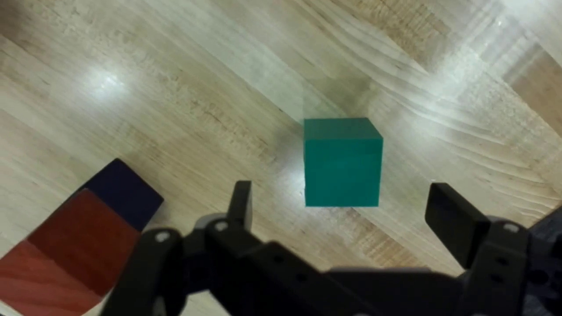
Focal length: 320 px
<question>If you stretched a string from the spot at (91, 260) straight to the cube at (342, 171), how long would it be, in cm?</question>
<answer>14.6 centimeters</answer>
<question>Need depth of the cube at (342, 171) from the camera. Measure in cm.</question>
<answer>18.5 centimeters</answer>
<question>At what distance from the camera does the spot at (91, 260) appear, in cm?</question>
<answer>17.5 centimeters</answer>
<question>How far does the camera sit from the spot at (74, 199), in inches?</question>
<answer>7.4 inches</answer>
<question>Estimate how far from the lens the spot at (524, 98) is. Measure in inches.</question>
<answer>8.1 inches</answer>
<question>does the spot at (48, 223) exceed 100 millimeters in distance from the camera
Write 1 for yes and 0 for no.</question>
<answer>1</answer>
